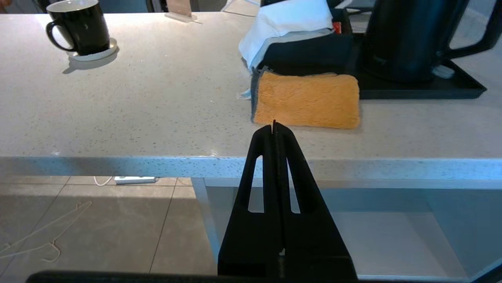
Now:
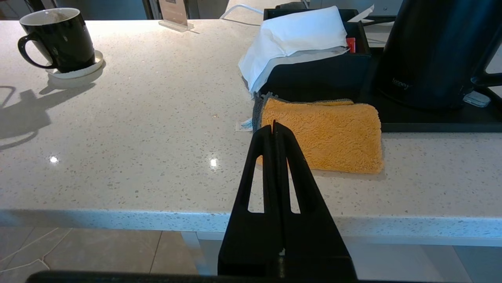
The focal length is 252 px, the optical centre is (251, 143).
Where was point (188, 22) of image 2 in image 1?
[192, 14]
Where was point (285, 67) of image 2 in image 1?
[279, 45]
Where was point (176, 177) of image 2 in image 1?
[187, 133]
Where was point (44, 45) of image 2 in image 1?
[68, 30]
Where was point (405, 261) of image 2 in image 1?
[392, 232]
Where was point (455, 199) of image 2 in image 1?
[417, 145]
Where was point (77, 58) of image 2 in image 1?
[95, 43]
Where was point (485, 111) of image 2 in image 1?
[450, 81]
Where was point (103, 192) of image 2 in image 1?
[126, 144]
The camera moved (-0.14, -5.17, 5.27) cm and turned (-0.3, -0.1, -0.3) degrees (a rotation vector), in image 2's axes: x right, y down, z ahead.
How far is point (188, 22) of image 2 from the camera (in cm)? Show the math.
Match in image 1: (192, 14)
Lens distortion: small
Corrected for the turn = (192, 14) rotated by (0.3, 0.1, 0.3) degrees = (193, 12)
Parallax in y = 12 − 22 = -10 px
Pixels from centre = 12 − 143 = -131 px
Depth = (focal length × move down − pixels from centre × move ahead) ÷ parallax = (252 × (-5.17) − (-131) × 5.27) ÷ (-10) = (-1302.84 − (-690.37)) ÷ (-10) = -612.47 ÷ (-10) = 61.2 cm
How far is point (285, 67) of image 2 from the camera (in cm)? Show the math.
Match in image 1: (279, 45)
Lens distortion: small
Corrected for the turn = (279, 45) rotated by (0.3, 0.1, 0.3) degrees = (280, 44)
Parallax in y = 44 − 67 = -23 px
Pixels from centre = 44 − 143 = -99 px
Depth = (focal length × move down − pixels from centre × move ahead) ÷ parallax = (252 × (-5.17) − (-99) × 5.27) ÷ (-23) = (-1302.84 − (-521.73)) ÷ (-23) = -781.11 ÷ (-23) = 34.0 cm
